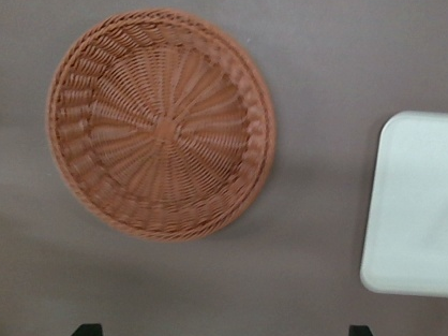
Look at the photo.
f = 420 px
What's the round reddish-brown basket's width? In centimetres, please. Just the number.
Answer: 29.1
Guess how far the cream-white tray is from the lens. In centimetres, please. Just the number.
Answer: 59.4
